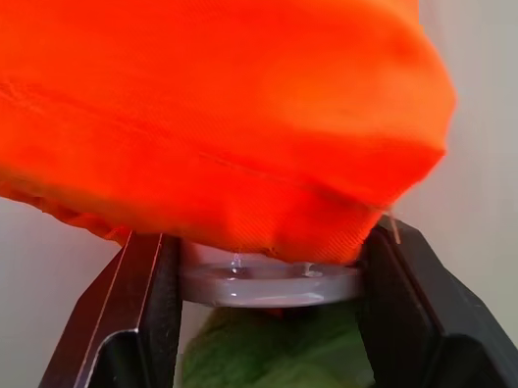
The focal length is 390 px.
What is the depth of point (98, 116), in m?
0.067
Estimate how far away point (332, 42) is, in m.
0.064
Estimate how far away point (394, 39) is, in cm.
6.5
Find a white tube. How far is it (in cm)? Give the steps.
Location: (270, 283)
Endpoints: (181, 272), (353, 297)
Apparent span = sqrt((353 - 181)**2 + (297 - 272)**2) = 174 px
Physical span ~ 3.0 cm
Depth = focal length * physical span / apparent span = 390 * 3.0 / 174 = 6.7 cm
